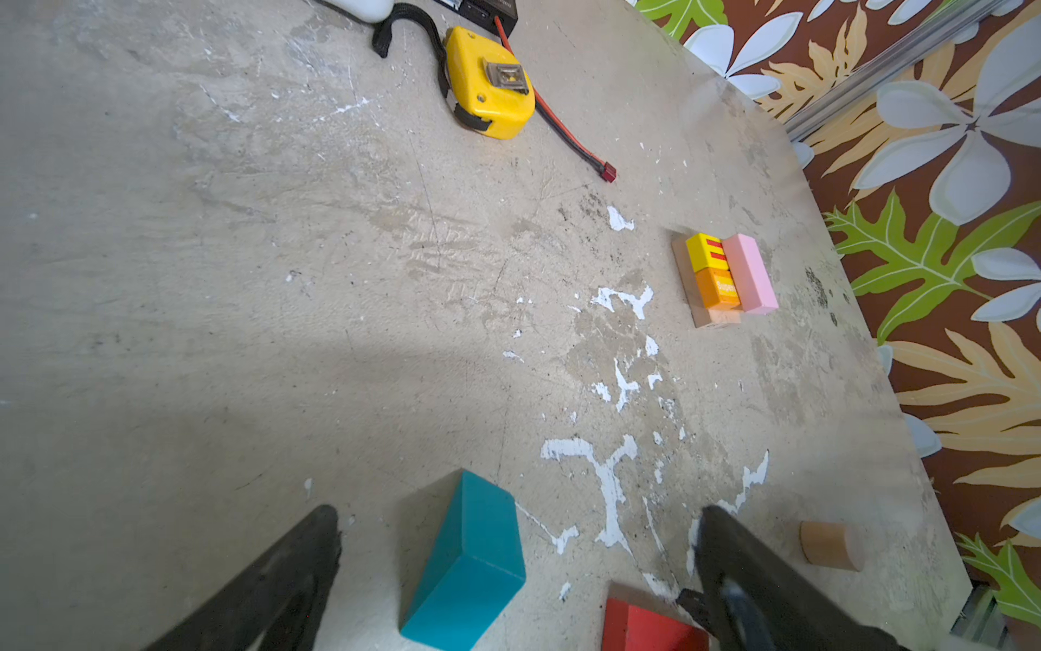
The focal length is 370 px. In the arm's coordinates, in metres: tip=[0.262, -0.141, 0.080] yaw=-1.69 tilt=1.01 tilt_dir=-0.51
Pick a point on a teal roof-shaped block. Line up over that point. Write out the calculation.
Teal roof-shaped block: pixel (469, 565)
Spot straight below the gripper: (423, 522)
Offset right in the picture: about 0.009 m
Offset up in the picture: about -0.012 m
Picture right, in the arm's axes = (cos(yaw), sin(yaw)) = (cos(-1.69), sin(-1.69)) = (-0.119, -0.993)
Picture up, in the arm's axes = (-sin(yaw), cos(yaw)) = (0.993, -0.119)
Move = offset right * picture right + offset up * picture up = 0.009 * (-0.119, -0.993) + (-0.012) * (0.993, -0.119) = (-0.013, -0.008) m
New position = tip + move = (0.262, -0.141) + (-0.013, -0.008) = (0.249, -0.149) m
Distance to move = sqrt((-0.013)^2 + (-0.008)^2) = 0.015 m
Lined up already (within 0.02 m)? 0.015 < 0.02, so yes
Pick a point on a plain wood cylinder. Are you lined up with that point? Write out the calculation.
Plain wood cylinder: pixel (831, 546)
Spot straight below the gripper: (423, 522)
Offset right in the picture: about 0.310 m
Offset up in the picture: about -0.022 m
Picture right, in the arm's axes = (cos(yaw), sin(yaw)) = (cos(-1.69), sin(-1.69)) = (-0.119, -0.993)
Picture up, in the arm's axes = (-sin(yaw), cos(yaw)) = (0.993, -0.119)
Move = offset right * picture right + offset up * picture up = 0.310 * (-0.119, -0.993) + (-0.022) * (0.993, -0.119) = (-0.059, -0.305) m
New position = tip + move = (0.262, -0.141) + (-0.059, -0.305) = (0.203, -0.446) m
Distance to move = sqrt((-0.059)^2 + (-0.305)^2) = 0.311 m
Lined up (within 0.02 m)? 0.311 >= 0.02, so no
